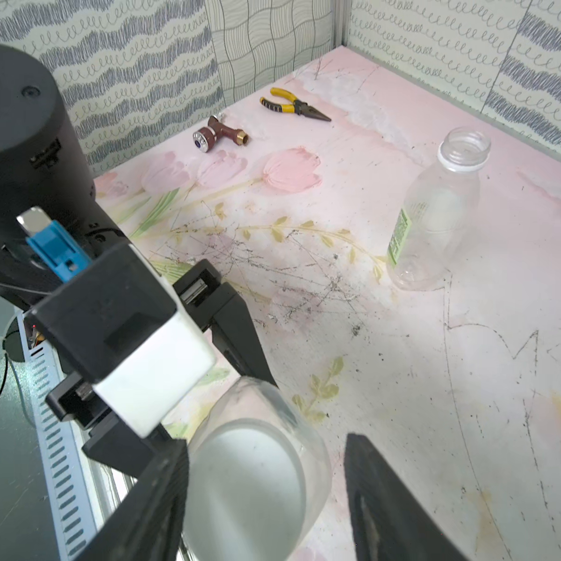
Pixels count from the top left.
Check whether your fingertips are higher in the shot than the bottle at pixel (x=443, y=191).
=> no
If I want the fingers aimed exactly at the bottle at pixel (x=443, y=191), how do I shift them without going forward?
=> right 169 mm / up 20 mm
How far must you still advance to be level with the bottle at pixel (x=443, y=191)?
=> approximately 239 mm
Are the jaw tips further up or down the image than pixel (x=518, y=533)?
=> up
